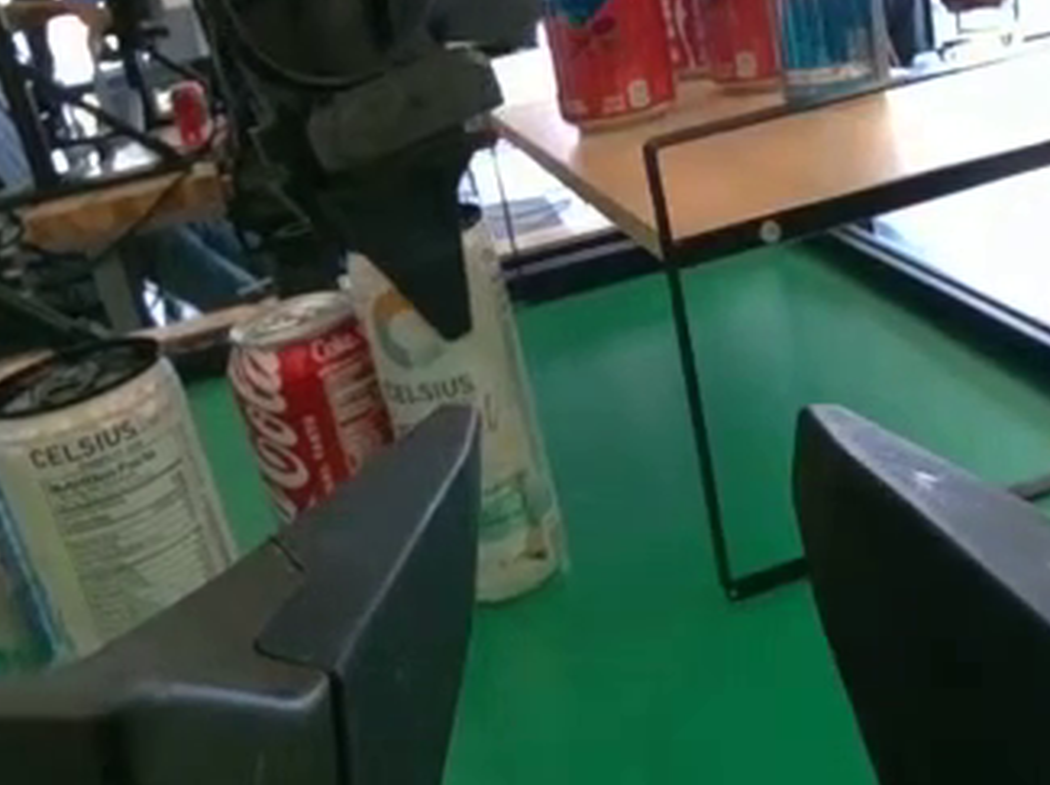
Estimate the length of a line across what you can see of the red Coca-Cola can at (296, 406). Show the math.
Actual size ~ 5.6 cm
Endpoints: (247, 424), (375, 379)
Size in pixels = sqrt((375 - 247)**2 + (424 - 379)**2) = 136 px
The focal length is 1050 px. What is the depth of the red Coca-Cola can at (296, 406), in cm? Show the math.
Distance = focal length * actual size / size in pixels = 1050 * 5.6 / 136 = 43.2 cm
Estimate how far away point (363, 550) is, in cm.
7.3
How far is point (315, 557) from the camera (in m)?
0.07
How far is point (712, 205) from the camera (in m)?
0.39
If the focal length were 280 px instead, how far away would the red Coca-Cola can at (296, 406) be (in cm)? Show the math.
Distance = focal length * actual size / size in pixels = 280 * 5.6 / 136 = 11.5 cm
